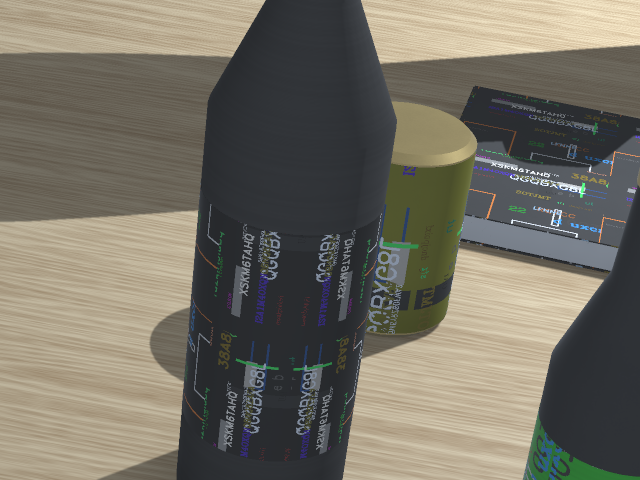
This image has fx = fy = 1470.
I need to know if the spot at pixel x=239, y=392 is closer than 27 cm to the camera. Reply YES or NO.
=> NO
Where along the depth axis is the spot at pixel x=544, y=122, counting from the camera (cm)?
=> 103.1
Next, the distance between the spot at pixel x=555, y=222 and the spot at pixel x=253, y=68. Give it in cm.
=> 38.2
I'm trying to tell which is farther from the camera, the spot at pixel x=253, y=68 or the spot at pixel x=160, y=311.
=> spot at pixel x=160, y=311
